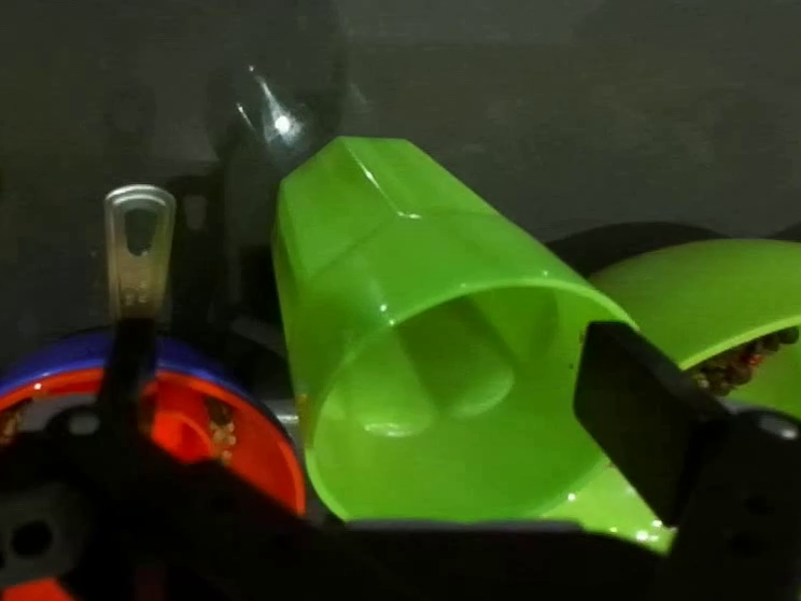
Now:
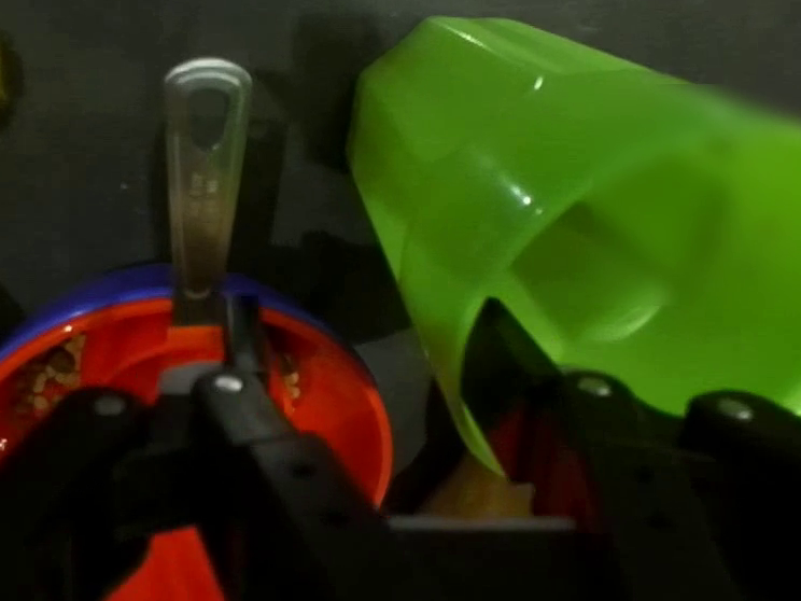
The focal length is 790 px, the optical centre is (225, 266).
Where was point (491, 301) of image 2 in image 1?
[346, 390]
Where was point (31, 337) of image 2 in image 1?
[2, 393]
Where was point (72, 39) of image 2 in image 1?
[40, 150]
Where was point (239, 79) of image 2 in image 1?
[165, 200]
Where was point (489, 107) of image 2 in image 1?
[352, 235]
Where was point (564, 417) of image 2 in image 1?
on the gripper
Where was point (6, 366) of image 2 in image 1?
out of view
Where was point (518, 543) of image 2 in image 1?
on the gripper
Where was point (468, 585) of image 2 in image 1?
on the gripper
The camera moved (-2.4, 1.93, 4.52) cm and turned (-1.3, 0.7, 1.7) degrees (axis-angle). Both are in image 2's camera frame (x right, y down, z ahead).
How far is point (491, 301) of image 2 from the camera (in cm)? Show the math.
In image 1: (346, 390)
Lens distortion: small
With the camera's turn undone = (346, 390) rotated by (1.3, -0.7, -1.7) degrees = (339, 368)
Disparity in x = 339 - 491 = -152 px
Pixels from centre = 339 - 225 = 114 px
Depth = (focal length · move right - pixels from centre · move ahead) / disparity = (790 · (-2.4) - 114 · 4.52) / (-152) = (-1896 - 515.28) / (-152) = -2411.28 / (-152) = 15.9 cm
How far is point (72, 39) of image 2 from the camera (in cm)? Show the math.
In image 1: (40, 150)
Lens distortion: small
With the camera's turn undone = (40, 150) rotated by (1.3, -0.7, -1.7) degrees = (25, 137)
Disparity in y = 137 - 39 = 98 px
Pixels from centre = 137 - 266 = -129 px
Depth = (focal length · move down - pixels from centre · move ahead) / disparity = (790 · 1.93 - (-129) · 4.52) / 98 = (1524.7 - (-583.08)) / 98 = 2107.78 / 98 = 21.5 cm
